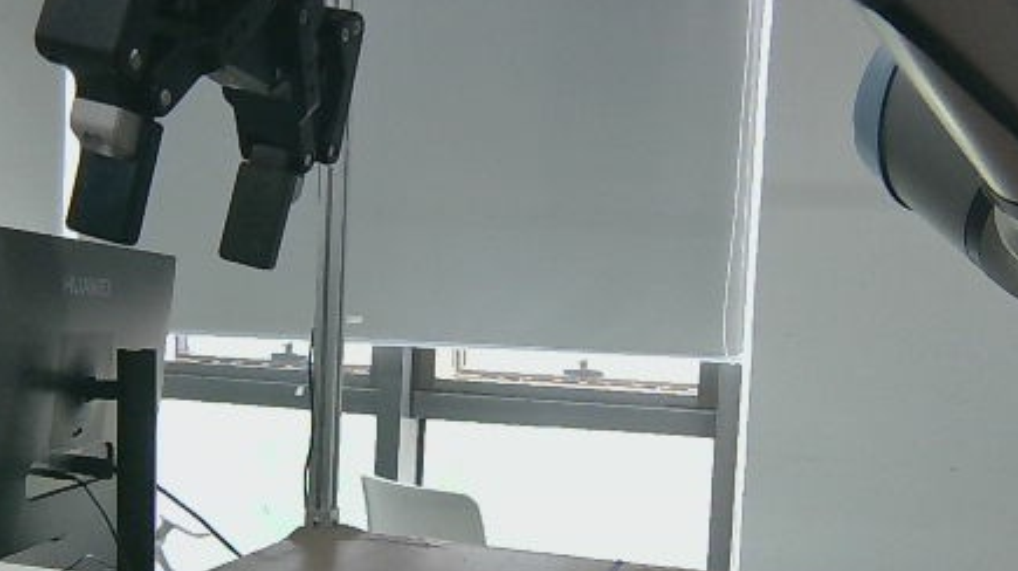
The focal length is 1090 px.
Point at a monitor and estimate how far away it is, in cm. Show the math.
Location: (24, 434)
Edge pixels: (17, 557), (50, 236)
Span in the image = √((50 − 17)² + (557 − 236)²) = 323 px
Actual span ≈ 31.7 cm
Depth = focal length × actual span ÷ span in the image = 1090 × 31.7 ÷ 323 = 107.0 cm
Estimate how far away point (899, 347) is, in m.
2.385
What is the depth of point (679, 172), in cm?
254.9
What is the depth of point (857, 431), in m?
2.413
